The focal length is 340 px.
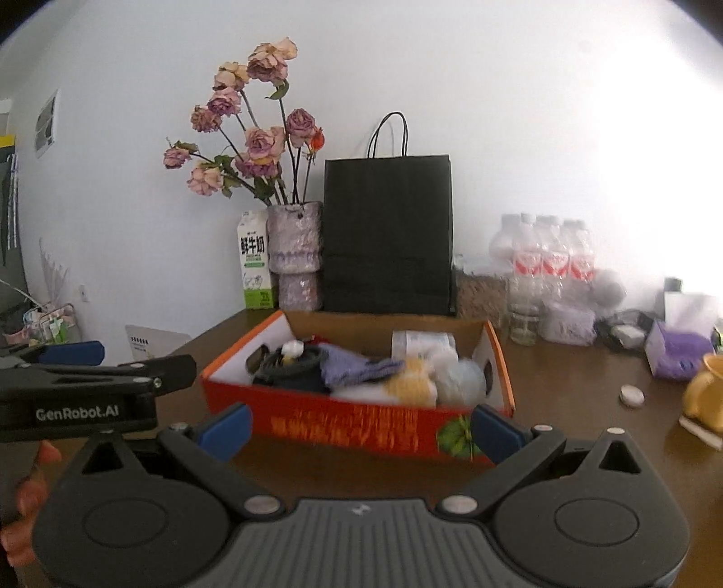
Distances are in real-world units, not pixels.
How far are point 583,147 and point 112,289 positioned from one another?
1.634 m

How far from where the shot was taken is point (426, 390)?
0.337m

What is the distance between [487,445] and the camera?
11.3 centimetres

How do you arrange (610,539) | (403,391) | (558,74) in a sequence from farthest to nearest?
1. (558,74)
2. (403,391)
3. (610,539)

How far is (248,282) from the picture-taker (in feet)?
2.476

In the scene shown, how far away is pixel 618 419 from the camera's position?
33.0cm

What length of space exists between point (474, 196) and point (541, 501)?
27.12 inches

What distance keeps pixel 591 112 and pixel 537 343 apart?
0.520 meters

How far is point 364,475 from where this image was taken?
0.300 meters

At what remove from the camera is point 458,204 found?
0.654 meters

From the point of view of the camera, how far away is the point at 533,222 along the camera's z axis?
1.928ft

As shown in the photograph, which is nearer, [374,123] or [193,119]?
[193,119]

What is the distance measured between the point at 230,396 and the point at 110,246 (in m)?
1.183

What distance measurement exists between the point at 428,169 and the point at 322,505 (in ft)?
1.945

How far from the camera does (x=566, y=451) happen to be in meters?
0.075

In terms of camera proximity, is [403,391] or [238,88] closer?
[403,391]

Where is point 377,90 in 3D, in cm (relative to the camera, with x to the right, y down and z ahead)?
(3.1, -51.7, 60.5)

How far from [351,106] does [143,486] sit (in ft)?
2.568

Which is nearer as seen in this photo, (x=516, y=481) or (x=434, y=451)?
(x=516, y=481)

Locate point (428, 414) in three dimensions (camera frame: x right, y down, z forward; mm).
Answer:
(58, 78, 287)

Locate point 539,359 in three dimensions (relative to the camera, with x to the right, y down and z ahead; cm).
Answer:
(29.0, 5.4, 49.8)

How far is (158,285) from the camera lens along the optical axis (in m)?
1.004

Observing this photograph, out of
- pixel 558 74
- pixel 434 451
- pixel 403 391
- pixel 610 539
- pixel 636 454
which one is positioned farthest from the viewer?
pixel 558 74
